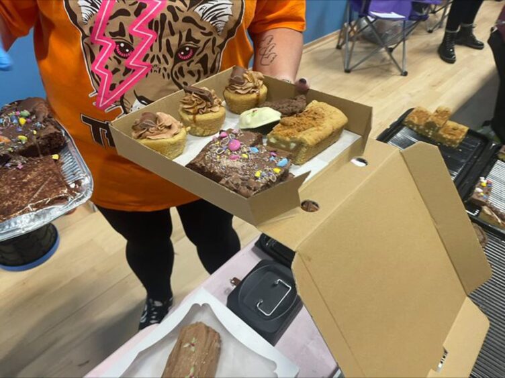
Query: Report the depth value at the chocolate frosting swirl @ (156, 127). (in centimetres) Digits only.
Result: 69.9
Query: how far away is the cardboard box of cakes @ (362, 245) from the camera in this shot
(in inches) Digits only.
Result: 21.0
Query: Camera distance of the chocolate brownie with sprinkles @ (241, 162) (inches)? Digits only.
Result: 26.6
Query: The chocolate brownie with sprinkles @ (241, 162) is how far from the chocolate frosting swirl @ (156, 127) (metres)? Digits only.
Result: 0.120
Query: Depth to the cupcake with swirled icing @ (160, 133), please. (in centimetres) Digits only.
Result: 70.0
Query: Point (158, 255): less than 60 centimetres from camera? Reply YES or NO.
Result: NO
